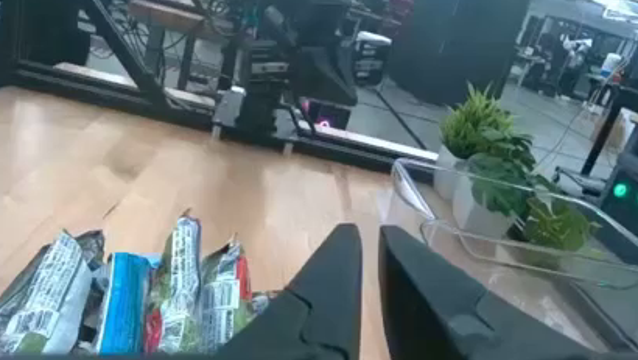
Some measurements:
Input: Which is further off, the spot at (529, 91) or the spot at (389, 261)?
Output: spot at (529, 91)
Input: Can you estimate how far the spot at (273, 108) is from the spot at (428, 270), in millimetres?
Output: 668
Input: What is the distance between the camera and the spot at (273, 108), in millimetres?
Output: 734
